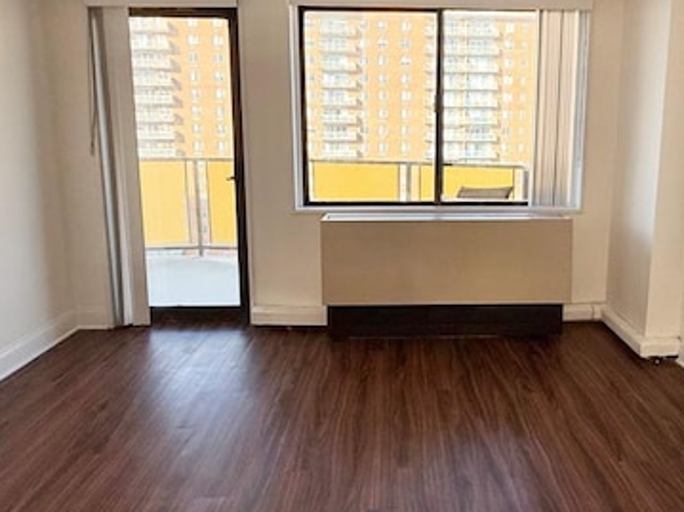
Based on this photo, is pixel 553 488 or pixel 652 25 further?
pixel 652 25

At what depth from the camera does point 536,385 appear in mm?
2679

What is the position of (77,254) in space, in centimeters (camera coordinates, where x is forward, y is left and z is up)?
(371, 168, 4)

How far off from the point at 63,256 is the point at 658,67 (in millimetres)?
3828

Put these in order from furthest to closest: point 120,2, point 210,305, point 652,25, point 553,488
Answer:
point 210,305, point 120,2, point 652,25, point 553,488

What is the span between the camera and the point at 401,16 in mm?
3229

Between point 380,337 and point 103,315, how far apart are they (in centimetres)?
185

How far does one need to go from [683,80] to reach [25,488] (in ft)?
11.5

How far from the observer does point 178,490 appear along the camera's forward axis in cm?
216

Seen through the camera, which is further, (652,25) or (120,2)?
(120,2)

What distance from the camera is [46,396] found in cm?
294

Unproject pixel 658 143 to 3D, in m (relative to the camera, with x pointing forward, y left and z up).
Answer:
(2.60, -1.77, 0.63)

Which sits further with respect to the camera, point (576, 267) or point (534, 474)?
point (576, 267)

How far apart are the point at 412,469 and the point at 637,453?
0.94 metres

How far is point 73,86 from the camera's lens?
3.43m

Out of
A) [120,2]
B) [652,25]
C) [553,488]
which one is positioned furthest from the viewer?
[120,2]

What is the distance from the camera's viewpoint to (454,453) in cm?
220

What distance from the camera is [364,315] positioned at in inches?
134

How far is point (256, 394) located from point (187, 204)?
1.54 metres

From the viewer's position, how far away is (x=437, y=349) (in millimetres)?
3200

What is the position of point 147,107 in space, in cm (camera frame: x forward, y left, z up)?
(348, 121, 98)

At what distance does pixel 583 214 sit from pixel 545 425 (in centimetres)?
161

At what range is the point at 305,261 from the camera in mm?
3598
